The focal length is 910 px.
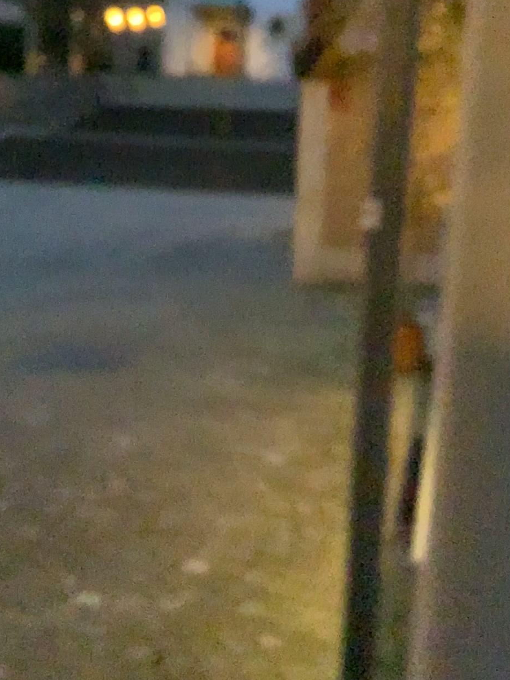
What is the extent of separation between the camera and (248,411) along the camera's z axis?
4.79m

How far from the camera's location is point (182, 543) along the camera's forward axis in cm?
326

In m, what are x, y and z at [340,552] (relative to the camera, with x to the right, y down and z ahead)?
(0.29, 0.71, 3.14)

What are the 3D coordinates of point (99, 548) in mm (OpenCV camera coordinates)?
(-540, 721, 3247)

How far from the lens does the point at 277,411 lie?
4775 millimetres

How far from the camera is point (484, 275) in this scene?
730mm

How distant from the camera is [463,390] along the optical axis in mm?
772

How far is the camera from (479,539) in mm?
768

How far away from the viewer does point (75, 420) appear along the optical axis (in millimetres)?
4731

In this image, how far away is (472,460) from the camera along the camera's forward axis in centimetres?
77

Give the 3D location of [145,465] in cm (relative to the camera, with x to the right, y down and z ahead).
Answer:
(-48, 55, 406)

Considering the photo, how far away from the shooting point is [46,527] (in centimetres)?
343
